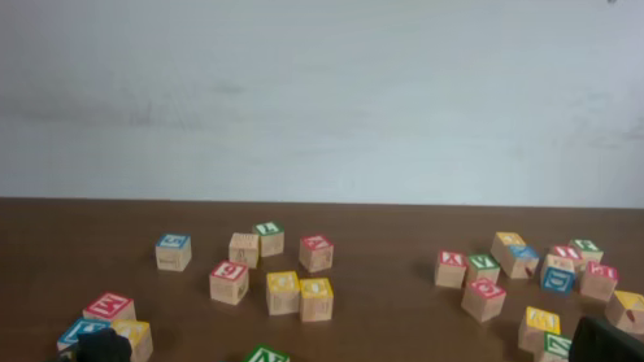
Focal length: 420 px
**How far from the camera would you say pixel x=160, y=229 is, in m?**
Approx. 0.561m.

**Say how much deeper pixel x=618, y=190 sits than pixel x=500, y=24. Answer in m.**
Approx. 0.130m.

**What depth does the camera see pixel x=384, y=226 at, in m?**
Approx. 0.609m.

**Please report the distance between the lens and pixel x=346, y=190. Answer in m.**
Approx. 0.664m.

